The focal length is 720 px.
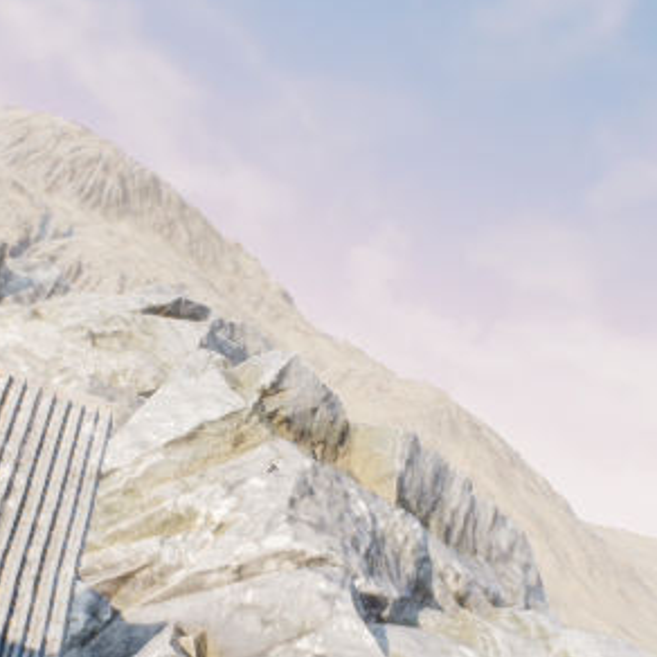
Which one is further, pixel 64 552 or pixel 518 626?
pixel 518 626

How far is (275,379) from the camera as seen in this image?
31.5 metres

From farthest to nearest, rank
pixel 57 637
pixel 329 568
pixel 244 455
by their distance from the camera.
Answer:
1. pixel 244 455
2. pixel 329 568
3. pixel 57 637

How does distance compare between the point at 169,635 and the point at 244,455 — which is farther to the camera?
the point at 244,455

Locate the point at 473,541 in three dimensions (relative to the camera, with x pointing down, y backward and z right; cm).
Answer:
(1059, -3484, 702)

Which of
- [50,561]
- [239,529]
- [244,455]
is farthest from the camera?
[244,455]

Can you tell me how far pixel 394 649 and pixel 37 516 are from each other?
1332 cm

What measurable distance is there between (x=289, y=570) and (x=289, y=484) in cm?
421

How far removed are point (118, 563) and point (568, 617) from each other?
46.8 m

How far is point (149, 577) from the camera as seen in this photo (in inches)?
780

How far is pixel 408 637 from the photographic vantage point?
794 inches

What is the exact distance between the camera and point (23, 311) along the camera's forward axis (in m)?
38.2

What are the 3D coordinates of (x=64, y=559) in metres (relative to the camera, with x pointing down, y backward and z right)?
(2.49, -7.29, -2.83)

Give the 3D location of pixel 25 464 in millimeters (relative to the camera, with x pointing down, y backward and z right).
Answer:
(1567, -7783, -3426)

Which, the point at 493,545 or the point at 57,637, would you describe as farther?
the point at 493,545

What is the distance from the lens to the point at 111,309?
39704 mm

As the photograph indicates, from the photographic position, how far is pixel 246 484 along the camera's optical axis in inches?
876

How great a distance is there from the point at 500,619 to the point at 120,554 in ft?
43.1

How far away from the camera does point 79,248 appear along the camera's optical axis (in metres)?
77.5

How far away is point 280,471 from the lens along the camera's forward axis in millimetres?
22778

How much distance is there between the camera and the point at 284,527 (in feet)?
64.2

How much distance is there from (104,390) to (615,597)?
55479mm

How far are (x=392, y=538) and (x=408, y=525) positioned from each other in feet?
3.67
